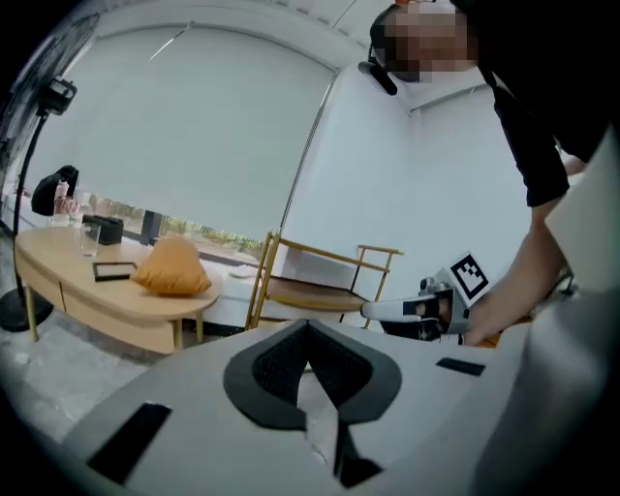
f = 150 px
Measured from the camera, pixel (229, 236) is 91.3 cm away.
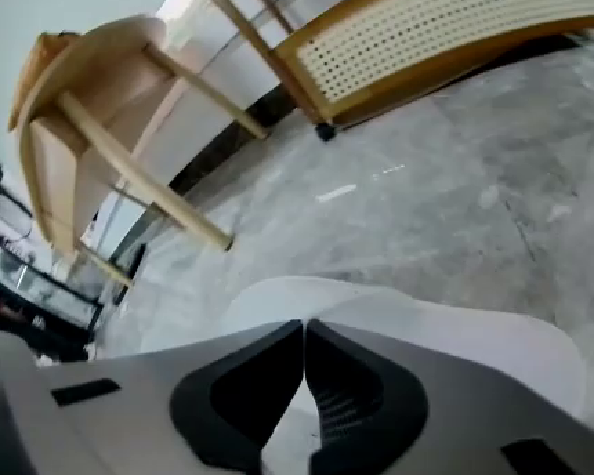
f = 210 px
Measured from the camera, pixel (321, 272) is 23.8 cm away.
